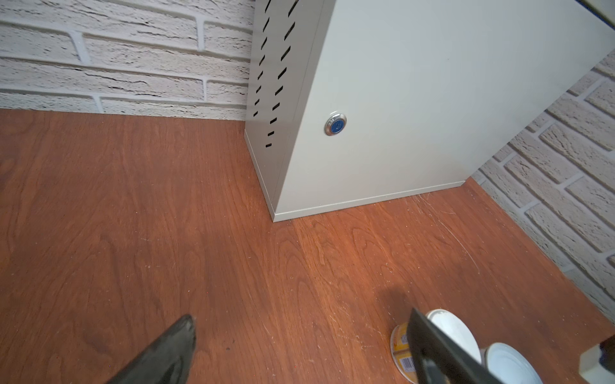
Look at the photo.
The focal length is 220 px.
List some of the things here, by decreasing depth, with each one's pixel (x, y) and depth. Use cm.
- can with white lid: [450, 324], 24.8 cm
- white metal cabinet: [351, 103], 23.1 cm

